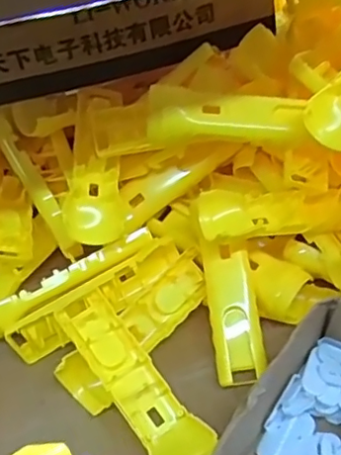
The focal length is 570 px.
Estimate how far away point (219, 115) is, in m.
0.453
